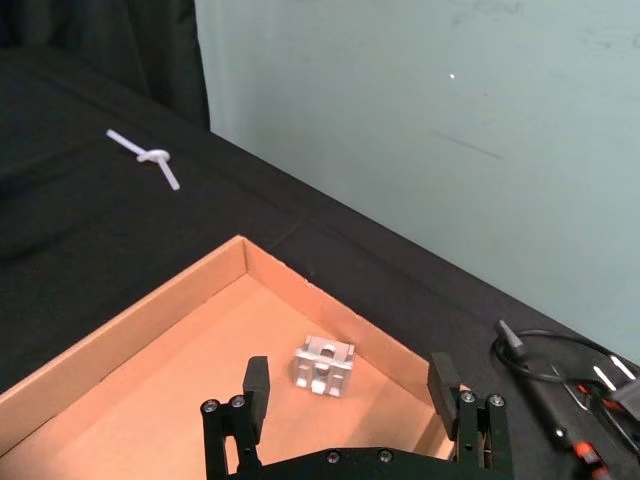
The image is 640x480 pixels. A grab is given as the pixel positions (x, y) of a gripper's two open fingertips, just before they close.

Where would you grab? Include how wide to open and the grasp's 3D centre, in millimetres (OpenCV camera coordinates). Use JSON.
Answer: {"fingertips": [[269, 368], [370, 397]], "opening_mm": 68, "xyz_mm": [0, 93, 257]}

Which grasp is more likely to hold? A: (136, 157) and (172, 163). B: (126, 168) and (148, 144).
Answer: B

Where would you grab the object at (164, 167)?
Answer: [[145, 170], [174, 155]]

